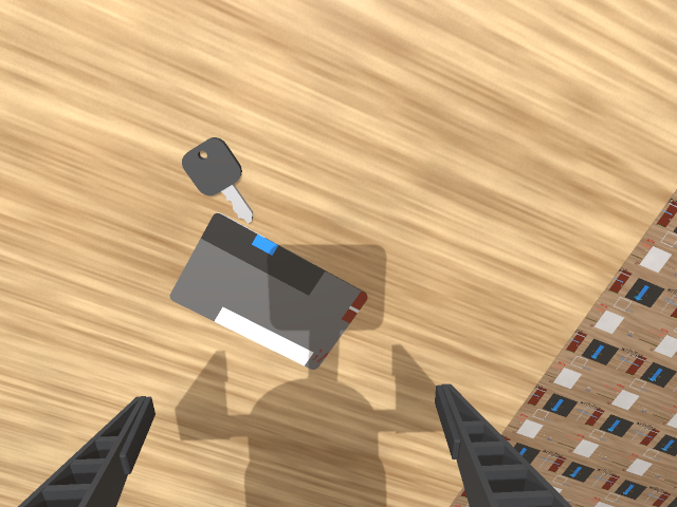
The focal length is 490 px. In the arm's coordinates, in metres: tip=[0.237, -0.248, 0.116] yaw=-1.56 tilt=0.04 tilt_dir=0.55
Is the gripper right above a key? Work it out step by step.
Key: at (217, 173)
Going straight down, the gripper lands at: (309, 262)
Offset right in the image ≈ -0.039 m
Offset up in the image ≈ 0.045 m
Image right, in the arm's axes = (cos(yaw), sin(yaw)) = (cos(-1.56), sin(-1.56)) = (0.011, -1.000)
Image up, in the arm's axes = (-sin(yaw), cos(yaw)) = (1.000, 0.011)
Move = offset right × image right + offset up × image up = -0.039 × (0.011, -1.000) + 0.045 × (1.000, 0.011) = (0.045, 0.039) m
Goal = tip + move = (0.237, -0.248) + (0.045, 0.039) = (0.282, -0.209) m
Distance to move = √(0.045² + 0.039²) = 0.060 m
Lined up (within 0.02 m)? 0.060 ≥ 0.02, so no
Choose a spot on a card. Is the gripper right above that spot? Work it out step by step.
Card: at (267, 293)
Going straight down, the gripper lands at: (309, 262)
Offset right in the image ≈ -0.022 m
Offset up in the image ≈ -0.016 m
Image right, in the arm's axes = (cos(yaw), sin(yaw)) = (cos(-1.56), sin(-1.56)) = (0.011, -1.000)
Image up, in the arm's axes = (-sin(yaw), cos(yaw)) = (1.000, 0.011)
Move = offset right × image right + offset up × image up = -0.022 × (0.011, -1.000) + (-0.016) × (1.000, 0.011) = (-0.016, 0.022) m
Goal = tip + move = (0.237, -0.248) + (-0.016, 0.022) = (0.221, -0.226) m
Distance to move = √((-0.016)² + 0.022²) = 0.027 m
Lined up (within 0.02 m)? 0.027 ≥ 0.02, so no
